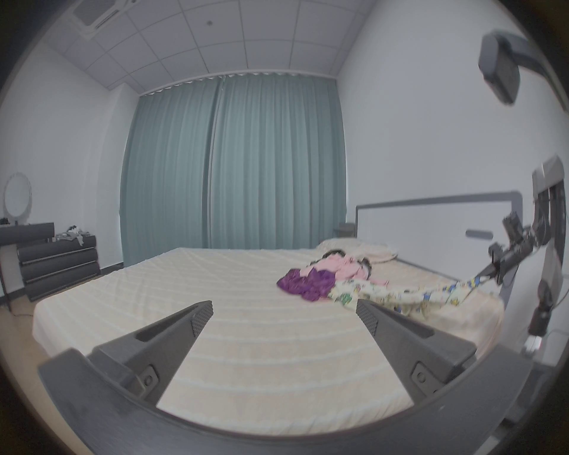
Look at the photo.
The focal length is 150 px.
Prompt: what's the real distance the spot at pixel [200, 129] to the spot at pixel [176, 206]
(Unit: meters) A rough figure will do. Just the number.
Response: 1.0

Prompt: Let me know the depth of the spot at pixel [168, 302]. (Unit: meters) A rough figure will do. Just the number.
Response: 0.5

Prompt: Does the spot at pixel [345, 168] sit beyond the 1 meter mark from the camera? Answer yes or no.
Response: yes

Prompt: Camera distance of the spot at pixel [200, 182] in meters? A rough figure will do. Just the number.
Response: 1.7

